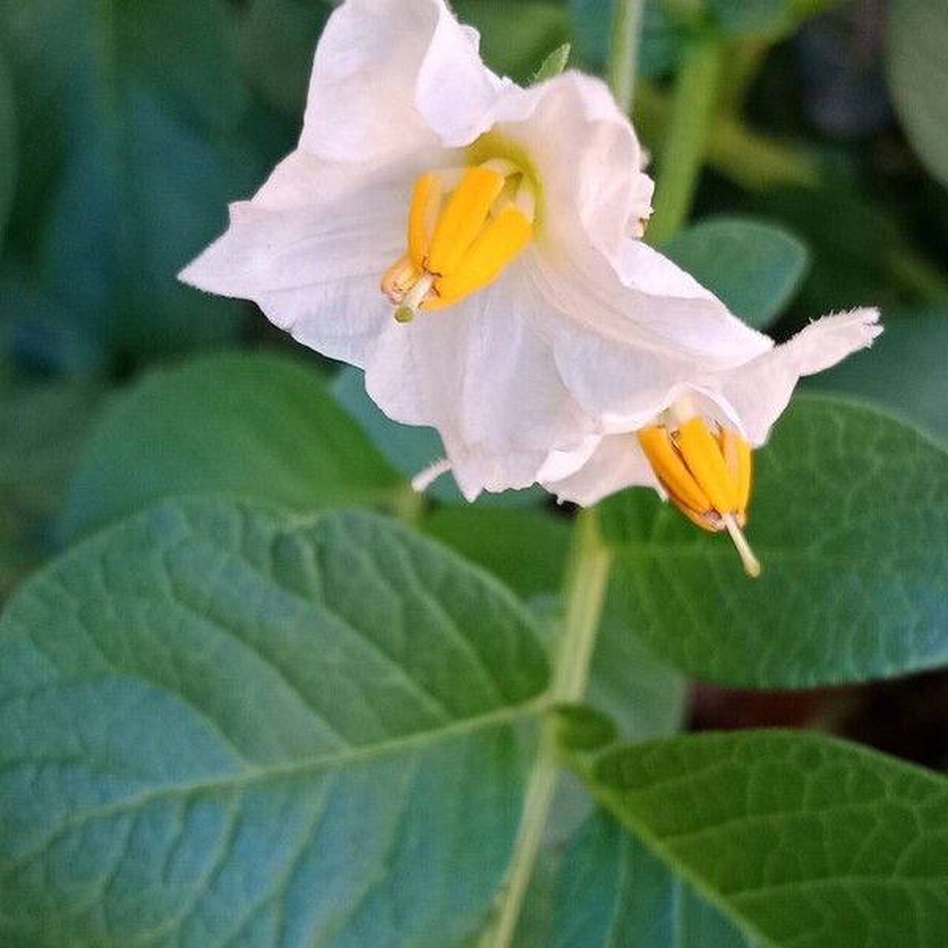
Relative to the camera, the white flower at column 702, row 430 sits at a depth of 126 mm.
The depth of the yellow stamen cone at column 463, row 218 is 122 mm.
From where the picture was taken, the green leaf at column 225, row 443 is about 184 mm away.
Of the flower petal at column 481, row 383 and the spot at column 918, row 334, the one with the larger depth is the spot at column 918, row 334.
